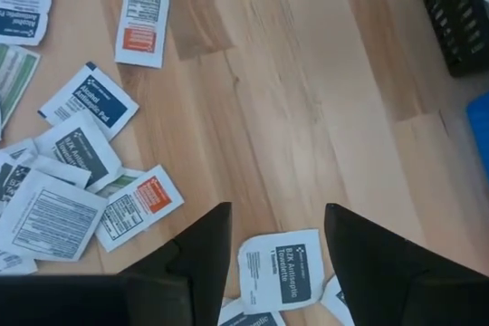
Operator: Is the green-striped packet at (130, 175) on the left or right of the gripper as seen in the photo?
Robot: left
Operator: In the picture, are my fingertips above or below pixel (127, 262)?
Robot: Above.
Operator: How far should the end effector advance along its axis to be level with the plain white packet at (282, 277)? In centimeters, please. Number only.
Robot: 6.2
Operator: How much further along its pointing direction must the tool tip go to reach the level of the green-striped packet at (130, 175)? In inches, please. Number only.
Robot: 3.5
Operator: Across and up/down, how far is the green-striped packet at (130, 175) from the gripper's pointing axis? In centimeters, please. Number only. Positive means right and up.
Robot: [-9.4, -2.2]
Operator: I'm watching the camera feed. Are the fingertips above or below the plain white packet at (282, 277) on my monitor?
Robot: Above.
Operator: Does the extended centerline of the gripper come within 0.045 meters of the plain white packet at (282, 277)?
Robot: No.
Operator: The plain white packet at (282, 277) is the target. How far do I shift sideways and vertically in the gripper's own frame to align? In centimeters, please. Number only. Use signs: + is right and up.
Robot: [0.9, -8.5]
